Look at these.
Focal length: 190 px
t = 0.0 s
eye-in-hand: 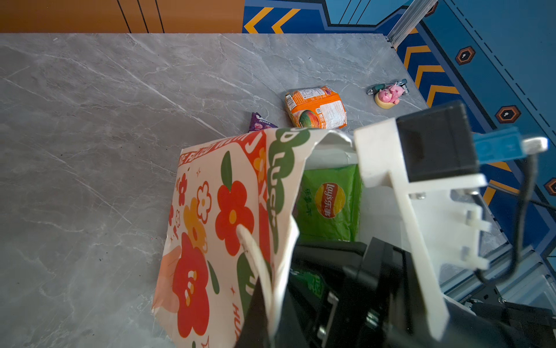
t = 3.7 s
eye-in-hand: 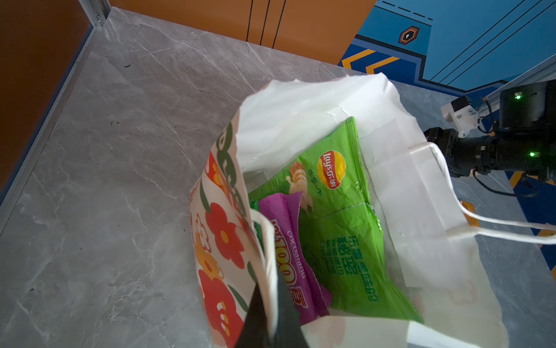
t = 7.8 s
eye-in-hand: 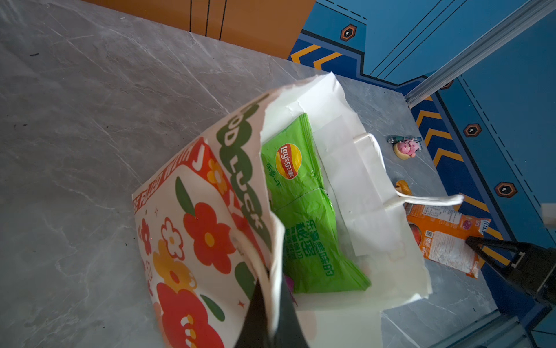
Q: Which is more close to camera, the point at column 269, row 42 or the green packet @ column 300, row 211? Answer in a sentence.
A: Pretty sure it's the green packet @ column 300, row 211.
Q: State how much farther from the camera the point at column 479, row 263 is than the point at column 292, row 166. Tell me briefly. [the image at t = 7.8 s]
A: 18.6 centimeters behind.
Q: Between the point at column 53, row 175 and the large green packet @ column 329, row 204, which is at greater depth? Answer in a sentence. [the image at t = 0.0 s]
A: The point at column 53, row 175 is farther.
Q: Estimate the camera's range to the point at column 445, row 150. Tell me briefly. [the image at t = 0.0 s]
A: Looks like 8.3 centimeters.
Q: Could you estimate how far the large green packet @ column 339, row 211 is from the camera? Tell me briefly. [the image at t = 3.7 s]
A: 18.4 centimeters or so.
